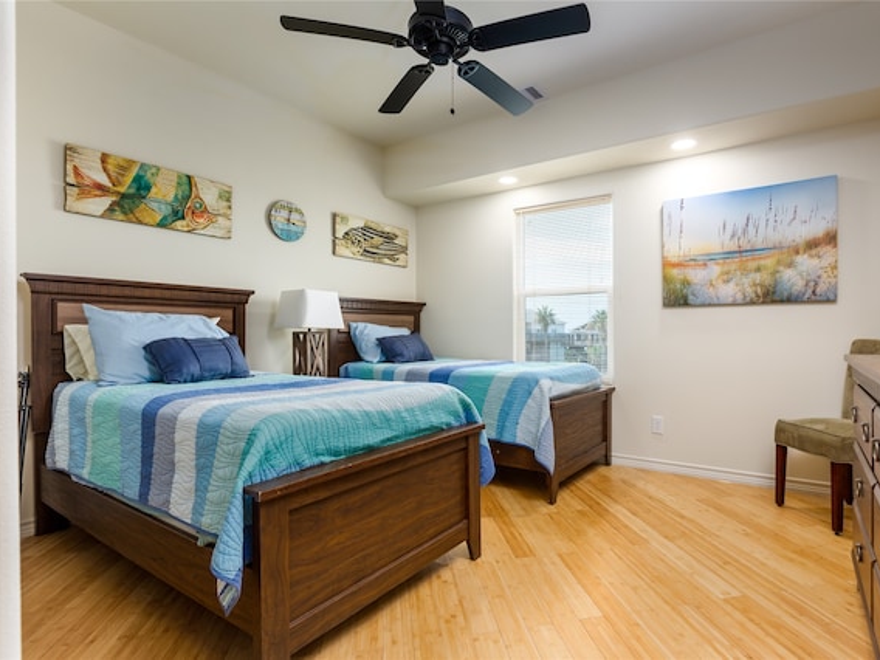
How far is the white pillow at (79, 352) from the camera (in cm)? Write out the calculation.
Opposite edges: (77, 323), (82, 380)
True size ≈ 28.6 cm
Size in the image = √((82 − 77)² + (380 − 323)²) = 57 px
Focal length ≈ 480 px
Depth = focal length × true size / size in the image = 480 × 28.6 / 57 = 240.8 cm
